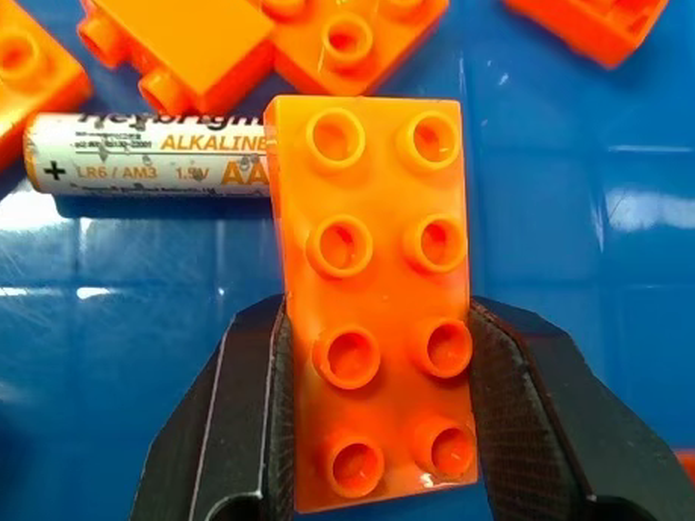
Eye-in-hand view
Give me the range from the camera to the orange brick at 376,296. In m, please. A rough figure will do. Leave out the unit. 0.09
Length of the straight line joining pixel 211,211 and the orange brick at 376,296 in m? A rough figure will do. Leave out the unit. 0.04
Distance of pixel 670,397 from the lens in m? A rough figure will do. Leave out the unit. 0.12
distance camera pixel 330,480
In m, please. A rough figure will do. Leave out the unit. 0.08
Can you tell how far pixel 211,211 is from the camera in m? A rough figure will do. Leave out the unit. 0.11
